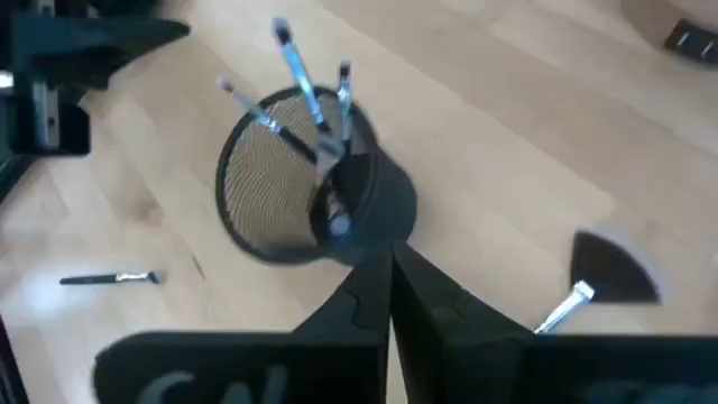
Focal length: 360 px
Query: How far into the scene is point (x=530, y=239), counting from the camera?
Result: 21.0 centimetres
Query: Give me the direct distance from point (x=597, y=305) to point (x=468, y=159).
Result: 10.8 centimetres
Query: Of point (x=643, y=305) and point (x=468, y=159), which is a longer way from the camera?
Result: point (x=468, y=159)
